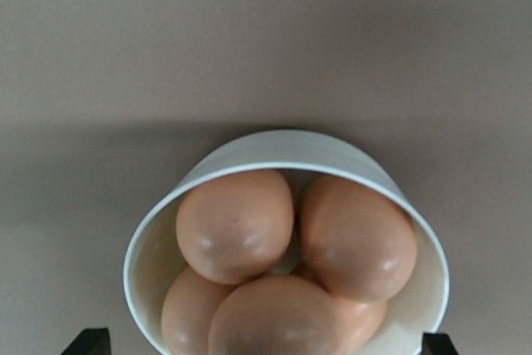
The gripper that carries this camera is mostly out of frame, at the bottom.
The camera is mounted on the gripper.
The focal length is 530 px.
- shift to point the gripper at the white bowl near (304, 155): right 1.0 cm, up 5.7 cm
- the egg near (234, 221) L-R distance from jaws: left 1.2 cm
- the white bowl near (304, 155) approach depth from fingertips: 1.6 cm
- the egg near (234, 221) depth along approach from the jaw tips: 1.3 cm
